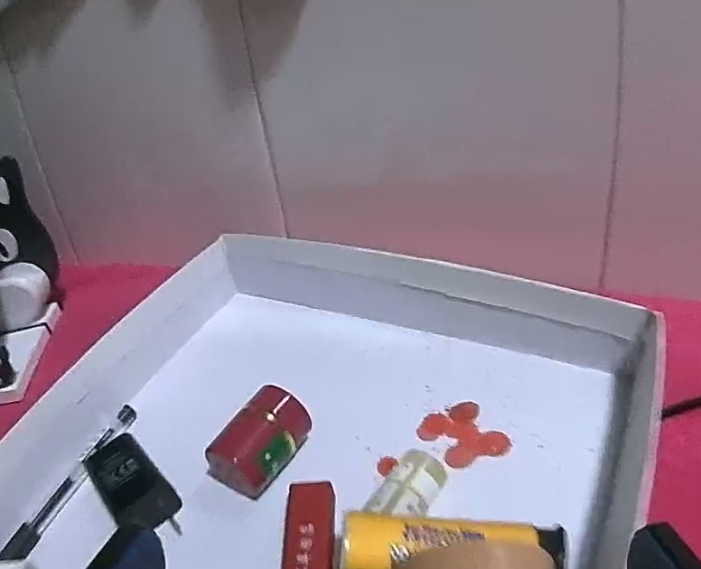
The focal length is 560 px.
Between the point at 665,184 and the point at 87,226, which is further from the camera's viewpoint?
the point at 87,226

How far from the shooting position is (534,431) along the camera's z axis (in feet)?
0.746

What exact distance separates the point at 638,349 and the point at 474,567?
149mm

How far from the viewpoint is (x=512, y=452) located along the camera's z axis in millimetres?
220

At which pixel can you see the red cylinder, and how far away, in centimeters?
(261,441), 21.5 centimeters

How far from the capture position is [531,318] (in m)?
0.259

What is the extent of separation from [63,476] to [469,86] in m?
0.285

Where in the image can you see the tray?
(636, 441)

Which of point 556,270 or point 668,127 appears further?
point 556,270

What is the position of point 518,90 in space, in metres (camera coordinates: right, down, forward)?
(0.083, -0.101, 0.264)

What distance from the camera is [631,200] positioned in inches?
10.86

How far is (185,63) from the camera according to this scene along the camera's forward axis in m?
0.304

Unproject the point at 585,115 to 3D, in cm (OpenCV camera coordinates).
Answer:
(11.8, -9.1, 26.0)

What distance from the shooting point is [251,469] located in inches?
8.26

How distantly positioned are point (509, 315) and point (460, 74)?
0.126m

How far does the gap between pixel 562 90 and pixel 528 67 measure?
21mm

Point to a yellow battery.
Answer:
[437,540]

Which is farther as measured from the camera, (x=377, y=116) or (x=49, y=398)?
(x=377, y=116)

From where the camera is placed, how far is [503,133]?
280 mm

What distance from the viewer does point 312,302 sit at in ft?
1.059
